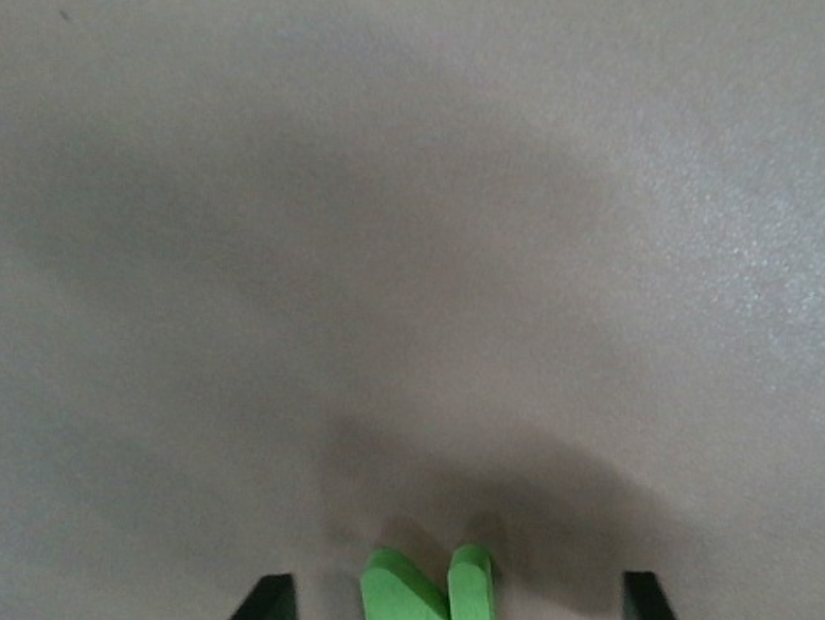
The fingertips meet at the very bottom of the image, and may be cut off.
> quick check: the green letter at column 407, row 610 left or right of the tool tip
left
